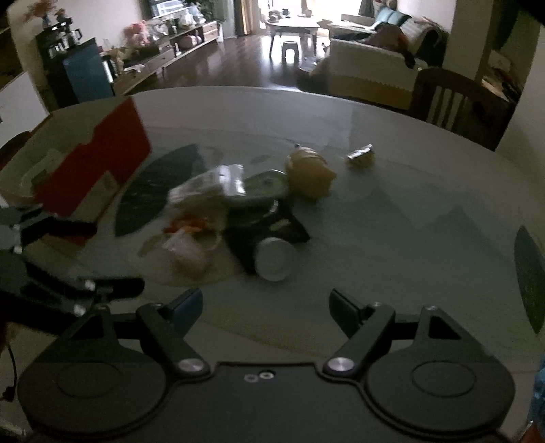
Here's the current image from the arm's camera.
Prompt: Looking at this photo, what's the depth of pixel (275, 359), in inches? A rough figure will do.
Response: 7

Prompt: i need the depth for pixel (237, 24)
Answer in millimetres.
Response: 3058

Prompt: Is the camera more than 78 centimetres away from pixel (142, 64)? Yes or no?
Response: yes

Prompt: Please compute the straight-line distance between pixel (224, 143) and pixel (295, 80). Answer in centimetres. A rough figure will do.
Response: 220

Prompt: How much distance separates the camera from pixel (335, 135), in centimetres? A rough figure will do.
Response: 34

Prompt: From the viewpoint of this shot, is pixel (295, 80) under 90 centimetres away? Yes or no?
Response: no

